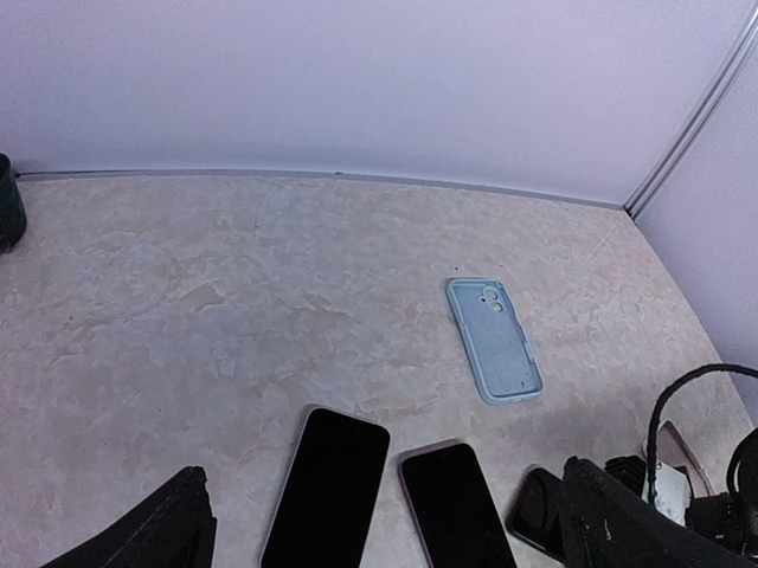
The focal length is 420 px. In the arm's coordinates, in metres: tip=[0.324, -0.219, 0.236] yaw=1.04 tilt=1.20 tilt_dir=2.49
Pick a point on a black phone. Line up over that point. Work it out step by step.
Black phone: at (320, 529)
Going straight down, the gripper lands at: (296, 552)
Offset right in the picture ≈ 0.017 m
Offset up in the picture ≈ 0.019 m
Picture right, in the arm's axes = (cos(yaw), sin(yaw)) = (cos(1.04), sin(1.04)) = (0.506, 0.862)
Picture up, in the arm's axes = (-sin(yaw), cos(yaw)) = (-0.862, 0.506)
Move = offset right × picture right + offset up × picture up = 0.017 × (0.506, 0.862) + 0.019 × (-0.862, 0.506) = (-0.008, 0.024) m
Goal = tip + move = (0.324, -0.219) + (-0.008, 0.024) = (0.316, -0.195) m
Distance to move = √((-0.008)² + 0.024²) = 0.025 m
Lined up before the move (within 0.02 m)? 0.025 ≥ 0.02, so no
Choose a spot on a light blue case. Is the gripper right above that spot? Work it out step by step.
Light blue case: at (503, 366)
Going straight down, the gripper lands at: (296, 552)
Offset right in the picture ≈ 0.198 m
Offset up in the picture ≈ 0.186 m
Picture right, in the arm's axes = (cos(yaw), sin(yaw)) = (cos(1.04), sin(1.04)) = (0.506, 0.862)
Picture up, in the arm's axes = (-sin(yaw), cos(yaw)) = (-0.862, 0.506)
Move = offset right × picture right + offset up × picture up = 0.198 × (0.506, 0.862) + 0.186 × (-0.862, 0.506) = (-0.060, 0.265) m
Goal = tip + move = (0.324, -0.219) + (-0.060, 0.265) = (0.264, 0.046) m
Distance to move = √((-0.060)² + 0.265²) = 0.272 m
Lined up (within 0.02 m)? 0.272 ≥ 0.02, so no
